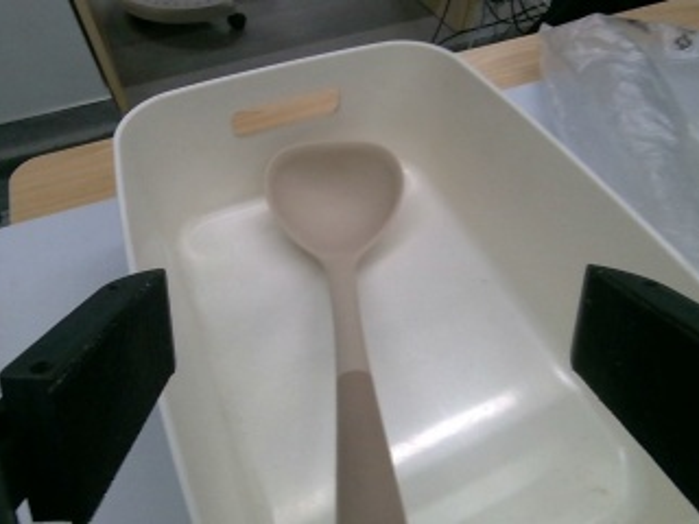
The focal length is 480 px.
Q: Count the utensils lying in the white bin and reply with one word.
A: One
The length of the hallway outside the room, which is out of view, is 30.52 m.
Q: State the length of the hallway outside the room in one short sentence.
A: The hallway outside the room is 30.52 m long.
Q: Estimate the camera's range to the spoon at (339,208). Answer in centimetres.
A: 30.9 cm
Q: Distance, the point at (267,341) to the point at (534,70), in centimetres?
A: 38.6 cm
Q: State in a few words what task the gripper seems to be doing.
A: Picking up a spoon
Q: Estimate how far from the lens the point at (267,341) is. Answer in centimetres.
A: 26.9 cm
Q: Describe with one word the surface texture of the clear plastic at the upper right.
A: Wrinkled
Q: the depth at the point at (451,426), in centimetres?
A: 24.4 cm
